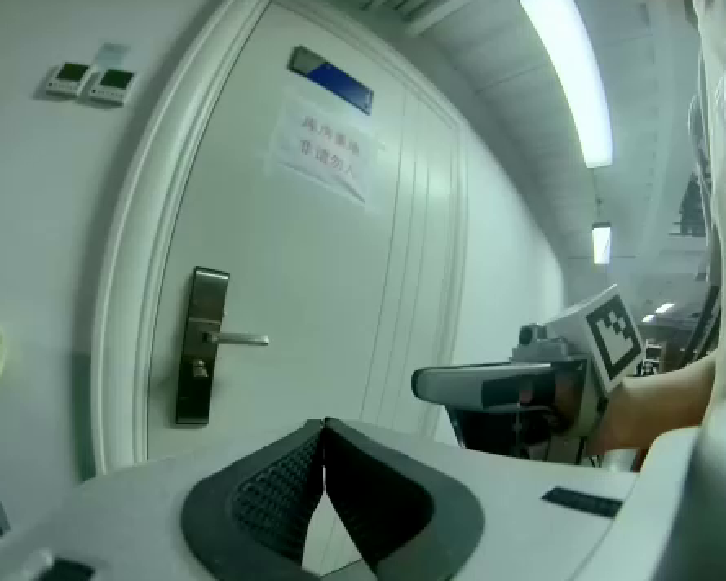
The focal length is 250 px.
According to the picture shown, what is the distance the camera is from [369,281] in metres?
0.72

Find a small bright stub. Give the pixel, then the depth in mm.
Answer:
(196,368), 406 mm

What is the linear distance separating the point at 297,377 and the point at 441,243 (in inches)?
28.22

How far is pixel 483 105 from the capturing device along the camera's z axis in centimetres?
138.9

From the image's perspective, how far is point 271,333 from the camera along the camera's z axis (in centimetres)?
52.7

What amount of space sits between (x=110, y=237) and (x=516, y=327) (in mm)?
1984

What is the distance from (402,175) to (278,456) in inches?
34.57

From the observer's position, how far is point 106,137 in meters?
0.27

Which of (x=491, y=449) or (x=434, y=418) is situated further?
(x=434, y=418)

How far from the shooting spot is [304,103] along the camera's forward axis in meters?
0.56

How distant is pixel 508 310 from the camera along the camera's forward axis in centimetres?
145.0

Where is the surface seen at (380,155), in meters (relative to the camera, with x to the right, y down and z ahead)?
(0.069, -0.428, 0.745)

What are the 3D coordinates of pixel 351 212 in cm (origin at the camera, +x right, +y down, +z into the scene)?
(-2.8, -21.5, 67.0)

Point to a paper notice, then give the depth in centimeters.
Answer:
(323, 149), 60.6 centimeters

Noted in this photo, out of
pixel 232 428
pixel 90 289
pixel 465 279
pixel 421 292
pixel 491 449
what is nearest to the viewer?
pixel 491 449

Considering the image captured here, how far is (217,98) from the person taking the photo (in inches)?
16.54

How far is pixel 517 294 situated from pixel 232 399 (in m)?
1.75

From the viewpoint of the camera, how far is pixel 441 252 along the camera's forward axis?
3.124 feet

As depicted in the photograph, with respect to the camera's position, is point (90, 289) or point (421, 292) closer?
point (90, 289)
